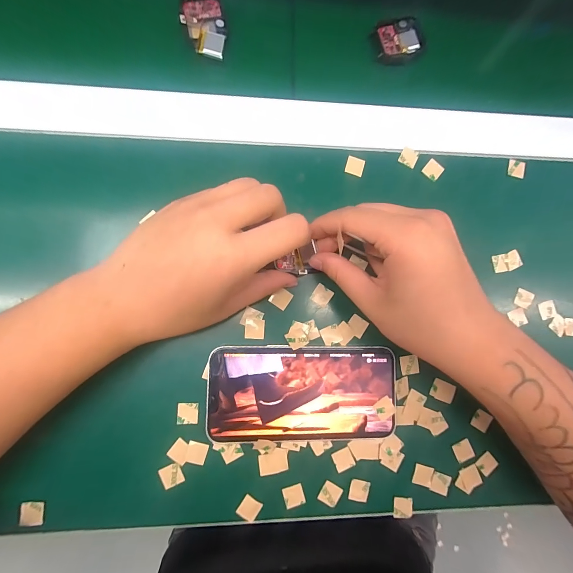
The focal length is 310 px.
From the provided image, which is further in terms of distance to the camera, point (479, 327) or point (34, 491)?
point (34, 491)

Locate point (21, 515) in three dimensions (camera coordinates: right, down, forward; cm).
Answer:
(-18.9, 16.3, 21.8)

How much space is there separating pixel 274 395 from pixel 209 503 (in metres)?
0.094

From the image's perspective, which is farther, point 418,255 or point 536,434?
point 536,434

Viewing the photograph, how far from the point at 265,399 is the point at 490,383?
0.148 meters

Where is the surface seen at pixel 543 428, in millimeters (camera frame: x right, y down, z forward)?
(154, 85, 184)

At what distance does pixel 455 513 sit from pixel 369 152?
1.329 m

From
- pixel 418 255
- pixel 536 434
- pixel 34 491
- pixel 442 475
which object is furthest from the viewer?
pixel 442 475

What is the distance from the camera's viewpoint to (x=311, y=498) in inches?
9.37

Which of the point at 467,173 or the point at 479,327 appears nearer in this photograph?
the point at 479,327

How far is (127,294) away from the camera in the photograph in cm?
17.8

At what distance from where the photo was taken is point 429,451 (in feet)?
0.818

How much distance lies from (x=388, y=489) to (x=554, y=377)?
146mm

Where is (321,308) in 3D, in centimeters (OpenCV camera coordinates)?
(2.8, 1.8, 24.9)

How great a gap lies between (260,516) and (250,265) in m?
0.197

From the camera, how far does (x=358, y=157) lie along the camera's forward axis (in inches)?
10.35

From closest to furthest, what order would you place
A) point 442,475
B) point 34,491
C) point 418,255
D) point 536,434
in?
point 418,255
point 536,434
point 34,491
point 442,475

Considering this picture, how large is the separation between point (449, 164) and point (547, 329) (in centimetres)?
16.7

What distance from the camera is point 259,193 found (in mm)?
190

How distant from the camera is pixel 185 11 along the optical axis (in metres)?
0.255

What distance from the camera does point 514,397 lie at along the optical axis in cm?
18.3

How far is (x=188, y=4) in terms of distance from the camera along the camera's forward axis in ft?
0.840

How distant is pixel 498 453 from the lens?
25.2 cm
